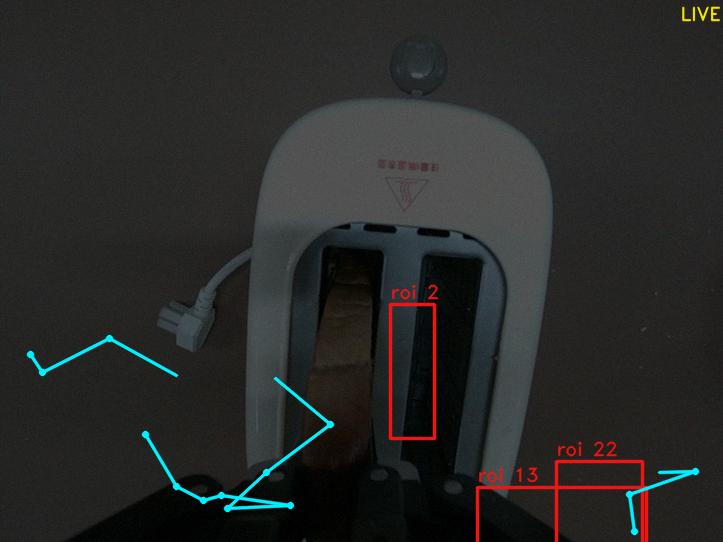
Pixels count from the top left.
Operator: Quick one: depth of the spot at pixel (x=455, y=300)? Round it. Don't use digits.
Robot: eight inches
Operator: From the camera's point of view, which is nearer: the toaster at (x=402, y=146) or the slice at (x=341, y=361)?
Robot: the slice
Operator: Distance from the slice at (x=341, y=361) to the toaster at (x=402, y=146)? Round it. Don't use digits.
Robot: three inches
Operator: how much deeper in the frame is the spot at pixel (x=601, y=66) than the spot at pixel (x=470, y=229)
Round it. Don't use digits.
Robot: five inches
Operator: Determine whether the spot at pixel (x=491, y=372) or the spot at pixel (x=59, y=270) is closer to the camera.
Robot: the spot at pixel (x=491, y=372)
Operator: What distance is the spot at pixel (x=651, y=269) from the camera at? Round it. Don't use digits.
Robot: fourteen inches
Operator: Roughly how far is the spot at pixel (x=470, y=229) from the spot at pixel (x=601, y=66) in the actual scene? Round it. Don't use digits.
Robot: nine inches
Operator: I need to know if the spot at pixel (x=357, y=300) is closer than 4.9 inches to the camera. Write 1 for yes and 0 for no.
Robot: 0
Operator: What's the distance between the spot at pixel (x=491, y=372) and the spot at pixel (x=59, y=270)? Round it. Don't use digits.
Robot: thirteen inches
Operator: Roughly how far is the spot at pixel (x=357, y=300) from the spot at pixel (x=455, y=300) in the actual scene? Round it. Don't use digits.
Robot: two inches
